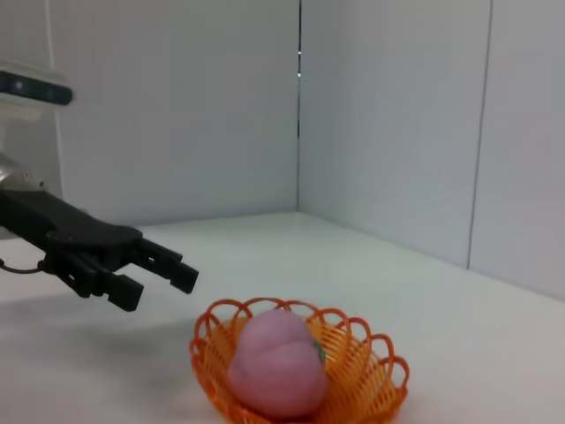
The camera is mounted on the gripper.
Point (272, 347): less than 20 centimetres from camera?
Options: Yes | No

No

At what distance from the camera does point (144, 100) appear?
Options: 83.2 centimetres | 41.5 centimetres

83.2 centimetres

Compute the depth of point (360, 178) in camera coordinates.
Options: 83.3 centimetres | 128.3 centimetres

83.3 centimetres

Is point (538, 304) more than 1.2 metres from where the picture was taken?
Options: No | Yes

No

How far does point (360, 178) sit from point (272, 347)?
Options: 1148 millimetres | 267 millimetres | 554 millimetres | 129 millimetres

554 millimetres

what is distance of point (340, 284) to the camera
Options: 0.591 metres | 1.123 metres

0.591 metres

